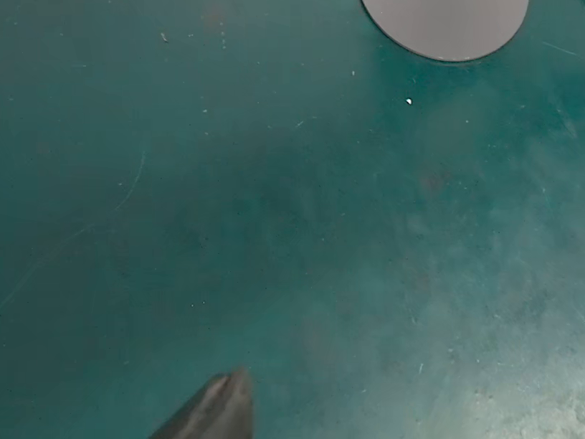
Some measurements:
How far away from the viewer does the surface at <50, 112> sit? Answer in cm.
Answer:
~34.9 centimeters.
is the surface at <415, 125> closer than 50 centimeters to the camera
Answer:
Yes.
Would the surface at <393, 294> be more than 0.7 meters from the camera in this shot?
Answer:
No.
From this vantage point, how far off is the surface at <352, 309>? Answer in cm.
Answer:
~30.1 centimeters.
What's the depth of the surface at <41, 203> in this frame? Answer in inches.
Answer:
~13.3 inches.
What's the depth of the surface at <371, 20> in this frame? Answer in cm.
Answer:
~34.1 centimeters.
